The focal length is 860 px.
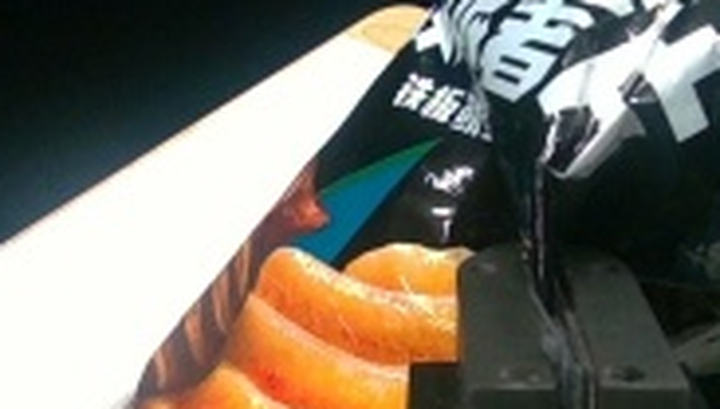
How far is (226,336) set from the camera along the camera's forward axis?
11.9cm

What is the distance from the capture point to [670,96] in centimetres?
9.2

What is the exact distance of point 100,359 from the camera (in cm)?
36.5

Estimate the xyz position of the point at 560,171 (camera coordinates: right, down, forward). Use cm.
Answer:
(2.3, -0.4, 9.4)

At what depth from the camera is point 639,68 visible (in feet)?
0.31

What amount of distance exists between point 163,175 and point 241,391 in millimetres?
368

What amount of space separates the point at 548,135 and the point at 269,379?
0.05m

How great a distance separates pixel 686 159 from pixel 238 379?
6.2 centimetres

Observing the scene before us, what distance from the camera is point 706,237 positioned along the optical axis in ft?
0.31

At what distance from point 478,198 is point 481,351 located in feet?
0.10

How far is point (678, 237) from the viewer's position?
0.10m

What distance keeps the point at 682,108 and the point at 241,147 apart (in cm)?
38.5

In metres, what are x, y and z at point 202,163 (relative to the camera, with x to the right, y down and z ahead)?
(-0.080, -0.021, 0.464)

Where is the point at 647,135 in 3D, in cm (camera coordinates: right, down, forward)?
(3.2, -0.8, 9.3)

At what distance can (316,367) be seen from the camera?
105 millimetres

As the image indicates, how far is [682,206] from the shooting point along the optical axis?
0.09m

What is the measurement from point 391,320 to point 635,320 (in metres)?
0.03

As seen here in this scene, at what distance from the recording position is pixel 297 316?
11.3 cm
